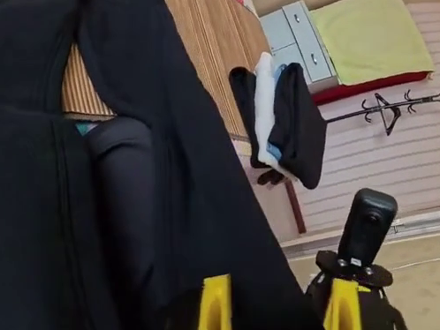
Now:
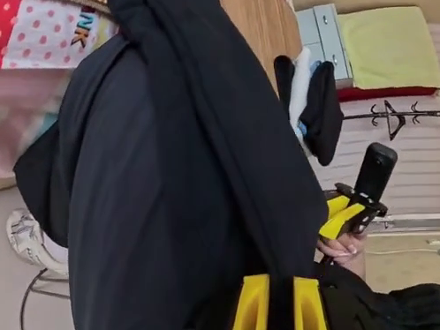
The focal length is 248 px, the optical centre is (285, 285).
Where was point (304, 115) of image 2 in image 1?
[273, 135]
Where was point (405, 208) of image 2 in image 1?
[415, 205]
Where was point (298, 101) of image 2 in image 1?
[264, 120]
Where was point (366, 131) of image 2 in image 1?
[360, 128]
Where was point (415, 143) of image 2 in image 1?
[415, 133]
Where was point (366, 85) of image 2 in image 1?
[352, 80]
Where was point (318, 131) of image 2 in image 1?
[293, 152]
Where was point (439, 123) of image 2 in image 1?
[437, 109]
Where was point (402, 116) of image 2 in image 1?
[396, 107]
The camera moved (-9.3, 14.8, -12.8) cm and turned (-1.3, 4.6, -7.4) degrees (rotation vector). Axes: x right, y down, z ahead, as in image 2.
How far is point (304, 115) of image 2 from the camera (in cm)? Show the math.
Same point in image 1: (273, 135)
Lens distortion: too large to triangulate
Depth by eye ≈ 76.7 cm
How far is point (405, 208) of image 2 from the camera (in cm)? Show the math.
Same point in image 1: (415, 205)
Lens distortion: too large to triangulate
Depth by eye ≈ 251.7 cm
